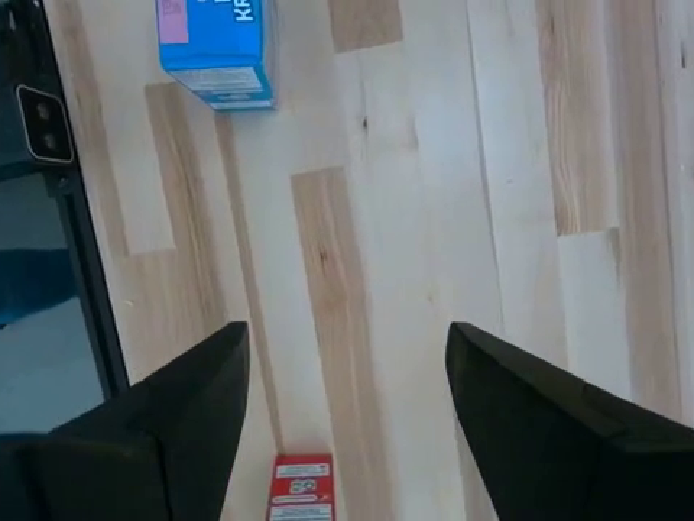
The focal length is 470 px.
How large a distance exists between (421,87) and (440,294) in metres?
0.142

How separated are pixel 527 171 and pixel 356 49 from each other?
0.142 metres

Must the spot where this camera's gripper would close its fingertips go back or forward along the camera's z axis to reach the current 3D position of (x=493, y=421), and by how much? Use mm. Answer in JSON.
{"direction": "back", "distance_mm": 23}

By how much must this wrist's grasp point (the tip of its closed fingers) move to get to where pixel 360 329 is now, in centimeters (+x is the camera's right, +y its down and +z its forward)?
(0.8, 3.0, 22.8)

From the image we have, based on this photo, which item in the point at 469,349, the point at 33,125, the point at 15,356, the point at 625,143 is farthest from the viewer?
the point at 15,356

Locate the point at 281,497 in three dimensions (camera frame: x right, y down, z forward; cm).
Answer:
(-4.3, 15.2, 29.6)

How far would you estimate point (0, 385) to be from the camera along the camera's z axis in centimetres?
102.4

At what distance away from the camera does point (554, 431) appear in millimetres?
69

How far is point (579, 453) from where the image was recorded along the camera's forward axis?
0.064 m

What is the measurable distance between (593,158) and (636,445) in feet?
1.045

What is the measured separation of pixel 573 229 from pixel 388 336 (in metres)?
0.149

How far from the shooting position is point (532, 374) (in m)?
0.080

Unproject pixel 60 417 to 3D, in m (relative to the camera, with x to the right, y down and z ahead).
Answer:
(-0.680, 0.372, 1.043)

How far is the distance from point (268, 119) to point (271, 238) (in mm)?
81

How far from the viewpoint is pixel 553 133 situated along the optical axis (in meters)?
0.329

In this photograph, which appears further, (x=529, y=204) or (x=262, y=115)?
(x=529, y=204)

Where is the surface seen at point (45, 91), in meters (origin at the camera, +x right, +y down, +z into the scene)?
(-0.200, -0.112, 0.293)

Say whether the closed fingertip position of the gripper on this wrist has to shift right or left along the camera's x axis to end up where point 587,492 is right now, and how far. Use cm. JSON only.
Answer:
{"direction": "right", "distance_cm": 3.0}

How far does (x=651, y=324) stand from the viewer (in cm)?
35.2

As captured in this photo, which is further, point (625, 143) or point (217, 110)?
point (625, 143)

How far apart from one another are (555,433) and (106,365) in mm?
333

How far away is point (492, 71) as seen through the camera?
320 millimetres

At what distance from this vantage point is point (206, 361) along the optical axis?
0.080 meters

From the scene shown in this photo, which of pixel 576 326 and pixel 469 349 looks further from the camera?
pixel 576 326

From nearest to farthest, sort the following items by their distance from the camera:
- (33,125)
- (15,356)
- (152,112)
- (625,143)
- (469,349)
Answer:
(469,349)
(33,125)
(152,112)
(625,143)
(15,356)

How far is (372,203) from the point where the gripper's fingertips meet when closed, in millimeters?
225

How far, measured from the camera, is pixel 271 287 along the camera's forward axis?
0.329 meters
